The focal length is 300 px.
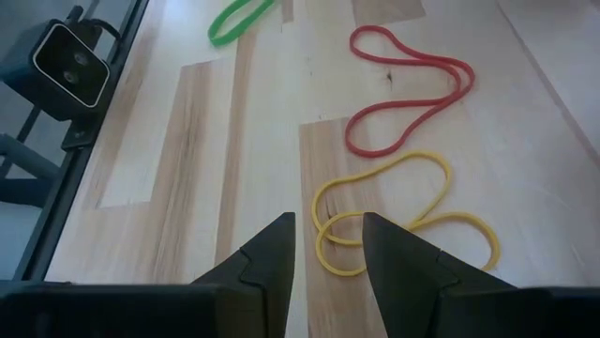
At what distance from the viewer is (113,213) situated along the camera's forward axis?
0.174 metres

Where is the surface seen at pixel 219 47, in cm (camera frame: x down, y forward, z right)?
(-9.4, 23.1, -6.2)

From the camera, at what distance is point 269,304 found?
0.063 m

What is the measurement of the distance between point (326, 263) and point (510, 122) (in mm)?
115

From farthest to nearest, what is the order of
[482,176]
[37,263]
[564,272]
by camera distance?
[37,263] → [482,176] → [564,272]

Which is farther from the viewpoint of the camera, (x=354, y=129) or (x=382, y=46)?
(x=382, y=46)

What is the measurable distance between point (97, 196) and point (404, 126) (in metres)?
0.184

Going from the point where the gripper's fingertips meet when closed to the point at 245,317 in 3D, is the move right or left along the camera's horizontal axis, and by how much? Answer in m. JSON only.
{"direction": "left", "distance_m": 0.019}

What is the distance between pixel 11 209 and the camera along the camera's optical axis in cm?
19.1

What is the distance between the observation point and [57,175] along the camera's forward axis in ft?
0.652

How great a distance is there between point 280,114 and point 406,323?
0.138 meters

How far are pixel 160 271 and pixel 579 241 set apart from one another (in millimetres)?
184

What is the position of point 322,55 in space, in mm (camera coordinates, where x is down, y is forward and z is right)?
(-77, 203, 14)

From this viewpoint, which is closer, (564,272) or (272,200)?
(564,272)

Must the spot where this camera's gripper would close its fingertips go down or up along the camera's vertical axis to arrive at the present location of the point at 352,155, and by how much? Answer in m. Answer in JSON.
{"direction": "up", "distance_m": 0.027}

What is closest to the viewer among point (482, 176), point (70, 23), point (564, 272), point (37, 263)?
point (564, 272)

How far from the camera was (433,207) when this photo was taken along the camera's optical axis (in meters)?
0.138

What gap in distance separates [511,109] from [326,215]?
0.109 meters

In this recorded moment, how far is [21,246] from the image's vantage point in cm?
17.6

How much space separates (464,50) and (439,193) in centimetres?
9.8

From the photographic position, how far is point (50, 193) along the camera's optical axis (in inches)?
7.57

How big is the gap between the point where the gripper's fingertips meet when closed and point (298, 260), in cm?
3.9

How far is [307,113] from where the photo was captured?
7.12 inches

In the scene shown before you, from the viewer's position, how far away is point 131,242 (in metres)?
0.162

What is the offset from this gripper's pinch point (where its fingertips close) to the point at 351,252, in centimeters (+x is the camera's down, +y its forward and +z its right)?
(1.7, 2.7, 1.2)

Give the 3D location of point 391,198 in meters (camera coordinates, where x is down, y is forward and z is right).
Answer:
(0.013, 0.144, 0.043)

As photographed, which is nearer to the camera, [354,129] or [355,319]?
[355,319]
